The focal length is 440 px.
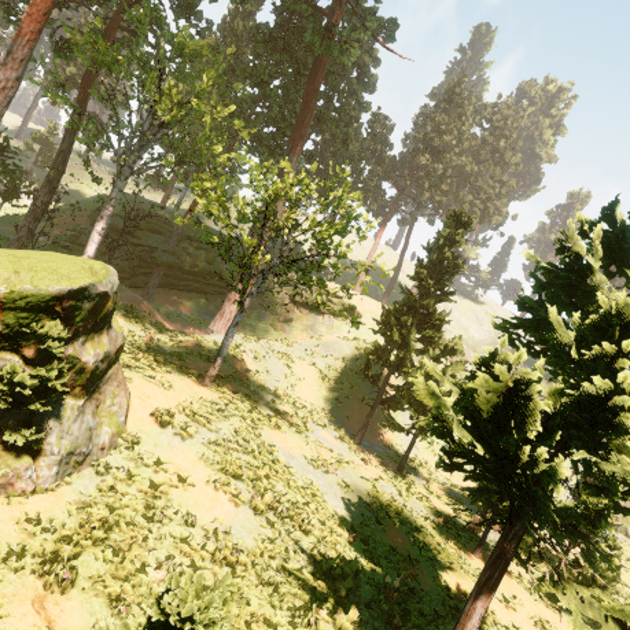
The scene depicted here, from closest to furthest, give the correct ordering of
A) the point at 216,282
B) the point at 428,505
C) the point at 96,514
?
the point at 96,514
the point at 428,505
the point at 216,282

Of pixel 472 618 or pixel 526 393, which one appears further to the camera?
pixel 472 618

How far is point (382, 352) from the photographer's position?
97.6ft

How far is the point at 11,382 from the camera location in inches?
373

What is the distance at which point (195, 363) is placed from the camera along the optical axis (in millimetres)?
21479

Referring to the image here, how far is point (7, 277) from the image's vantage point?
9146 millimetres

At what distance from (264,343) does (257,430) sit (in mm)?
16177

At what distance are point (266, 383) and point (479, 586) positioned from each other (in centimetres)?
1985

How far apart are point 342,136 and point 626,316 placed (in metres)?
44.1

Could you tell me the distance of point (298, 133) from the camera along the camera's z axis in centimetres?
3066

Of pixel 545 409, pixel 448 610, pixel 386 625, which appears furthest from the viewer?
pixel 448 610

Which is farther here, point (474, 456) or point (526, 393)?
point (474, 456)

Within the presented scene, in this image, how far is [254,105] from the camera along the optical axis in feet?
120

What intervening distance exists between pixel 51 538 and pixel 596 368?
36.4ft

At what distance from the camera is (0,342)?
931 centimetres

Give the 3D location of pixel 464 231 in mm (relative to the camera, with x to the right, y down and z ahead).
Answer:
(9701, -5360, 27888)

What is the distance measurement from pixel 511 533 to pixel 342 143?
45914mm

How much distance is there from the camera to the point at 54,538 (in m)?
9.07

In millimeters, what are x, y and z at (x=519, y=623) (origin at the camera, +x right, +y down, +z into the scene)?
(7314, 10999, 15214)

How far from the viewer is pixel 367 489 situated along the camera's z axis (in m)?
18.0

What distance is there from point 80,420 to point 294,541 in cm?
662

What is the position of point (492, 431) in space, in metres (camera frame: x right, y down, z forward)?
(3.40, 2.23, 8.20)

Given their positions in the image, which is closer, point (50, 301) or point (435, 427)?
point (435, 427)
